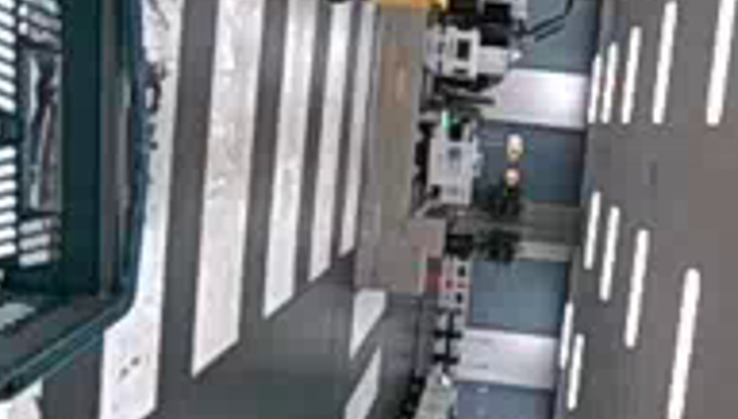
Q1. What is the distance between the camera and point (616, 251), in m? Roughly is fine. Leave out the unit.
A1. 10.0

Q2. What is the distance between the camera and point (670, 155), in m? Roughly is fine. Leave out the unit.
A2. 7.6

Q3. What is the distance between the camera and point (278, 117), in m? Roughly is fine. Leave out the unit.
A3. 4.1

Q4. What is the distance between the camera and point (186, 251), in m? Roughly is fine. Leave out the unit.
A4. 3.1

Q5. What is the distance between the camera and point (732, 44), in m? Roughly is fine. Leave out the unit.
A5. 5.9

